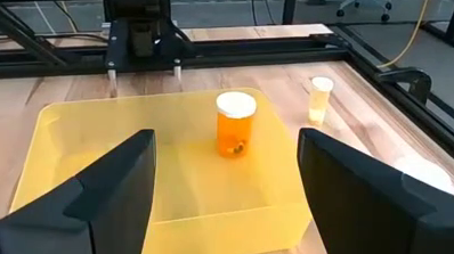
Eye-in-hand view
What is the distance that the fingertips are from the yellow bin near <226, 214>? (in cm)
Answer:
The yellow bin near <226, 214> is 18.3 centimeters away.
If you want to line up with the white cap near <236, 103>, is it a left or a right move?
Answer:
Should be right.
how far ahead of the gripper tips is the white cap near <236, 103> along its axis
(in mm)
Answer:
That'd be 280 millimeters.
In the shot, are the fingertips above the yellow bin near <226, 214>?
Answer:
Yes.
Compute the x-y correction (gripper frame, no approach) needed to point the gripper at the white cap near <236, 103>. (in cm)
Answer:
Move 3.3 centimeters right and 11.3 centimeters down.
